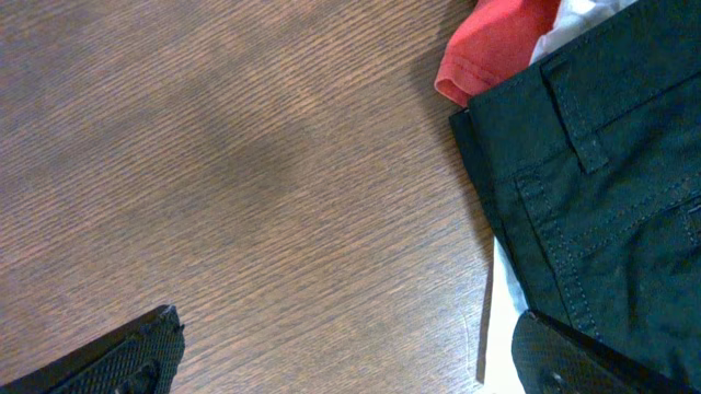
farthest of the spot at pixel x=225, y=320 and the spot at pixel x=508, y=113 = spot at pixel x=225, y=320
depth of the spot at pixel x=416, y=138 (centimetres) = 19.3
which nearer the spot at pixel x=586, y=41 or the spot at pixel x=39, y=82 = spot at pixel x=586, y=41
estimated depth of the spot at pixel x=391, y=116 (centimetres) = 19.3
